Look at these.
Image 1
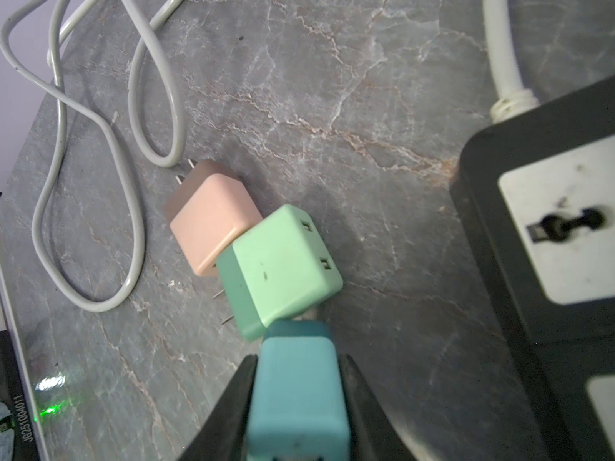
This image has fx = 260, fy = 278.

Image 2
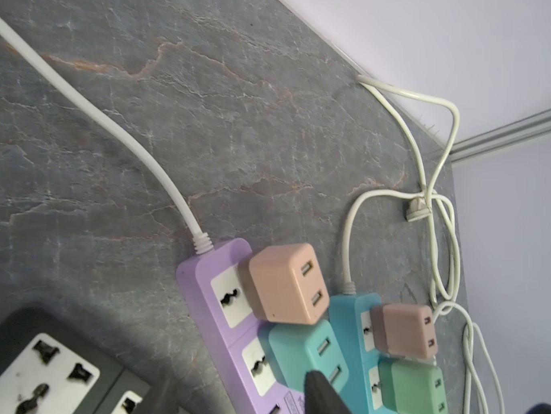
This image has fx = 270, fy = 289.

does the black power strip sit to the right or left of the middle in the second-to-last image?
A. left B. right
B. right
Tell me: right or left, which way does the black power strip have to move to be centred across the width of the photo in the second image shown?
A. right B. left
A. right
